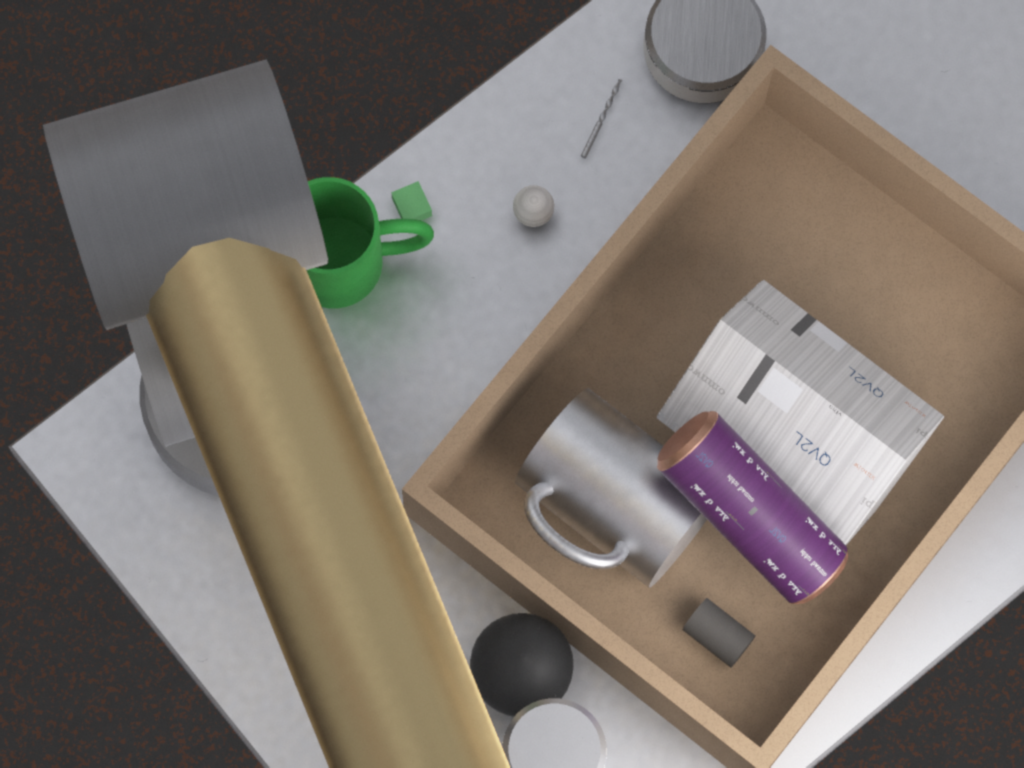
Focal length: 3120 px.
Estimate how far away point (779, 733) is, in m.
2.01
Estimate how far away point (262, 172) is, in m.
1.48
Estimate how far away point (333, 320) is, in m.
2.16
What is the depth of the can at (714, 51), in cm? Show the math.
Actual size ~ 8.3 cm
Edge pixels: (644, 51), (763, 51)
Apparent size = 763 - 644 = 119 px
Distance = focal length * actual size / apparent size = 3120 * 8.3 / 119 = 217.6 cm
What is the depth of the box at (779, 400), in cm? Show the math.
Actual size ~ 15.5 cm
Edge pixels: (703, 344), (894, 484)
Apparent size = sqrt((894 - 703)**2 + (484 - 344)**2) = 237 px
Distance = focal length * actual size / apparent size = 3120 * 15.5 / 237 = 204.1 cm
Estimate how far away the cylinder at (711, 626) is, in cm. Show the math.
Actual size ~ 4.2 cm
Edge pixels: (693, 613), (743, 651)
Apparent size = sqrt((743 - 693)**2 + (651 - 613)**2) = 63 px
Distance = focal length * actual size / apparent size = 3120 * 4.2 / 63 = 208.0 cm
